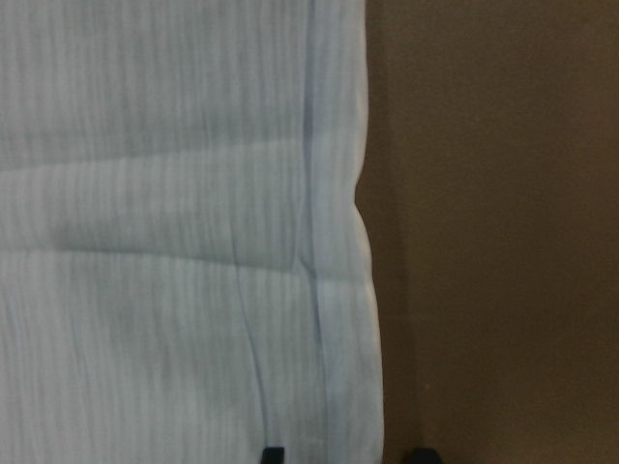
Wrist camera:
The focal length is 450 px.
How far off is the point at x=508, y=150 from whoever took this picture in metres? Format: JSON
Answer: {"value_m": 0.142}
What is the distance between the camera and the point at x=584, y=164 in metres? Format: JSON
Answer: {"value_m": 0.142}
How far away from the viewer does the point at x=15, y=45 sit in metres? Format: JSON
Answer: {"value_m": 0.145}
